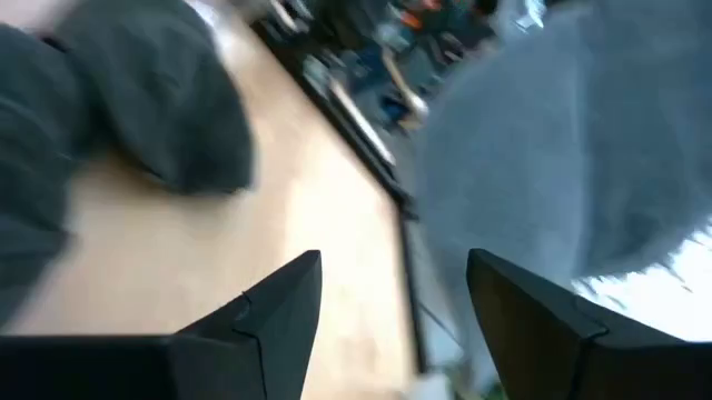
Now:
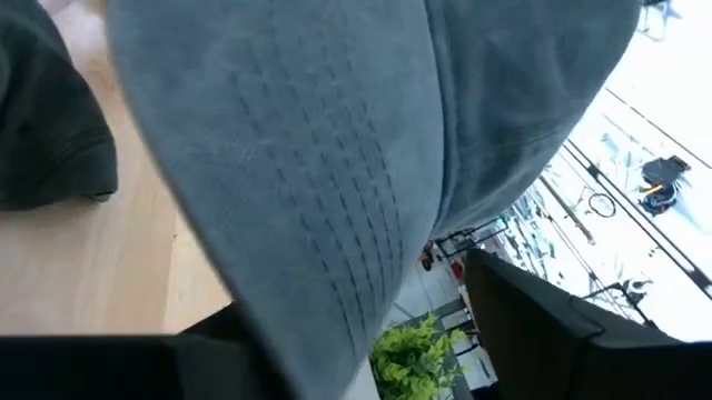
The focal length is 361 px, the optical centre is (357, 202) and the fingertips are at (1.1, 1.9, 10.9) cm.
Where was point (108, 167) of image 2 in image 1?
[246, 168]
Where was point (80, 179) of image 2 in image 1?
[225, 177]
